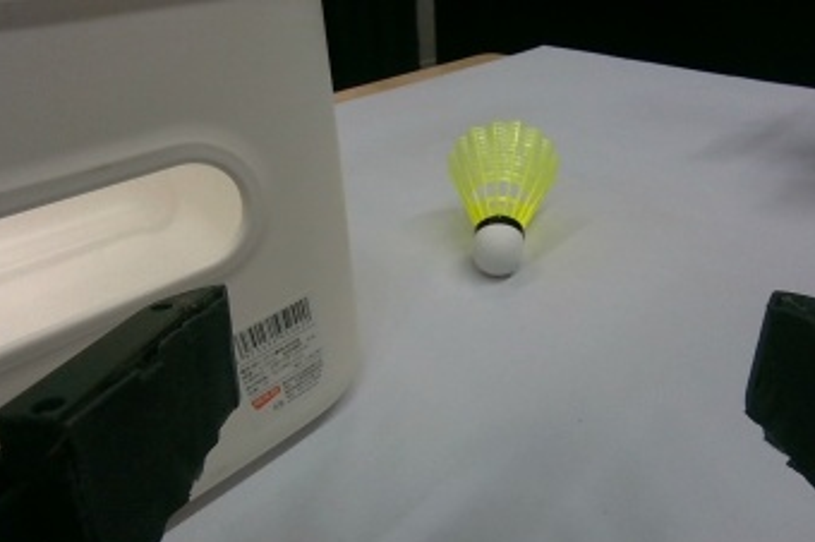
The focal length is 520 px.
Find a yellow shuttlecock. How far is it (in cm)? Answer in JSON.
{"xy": [504, 161], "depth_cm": 27.9}
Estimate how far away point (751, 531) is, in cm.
16.0
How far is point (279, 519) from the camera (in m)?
0.17
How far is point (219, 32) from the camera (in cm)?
11.2
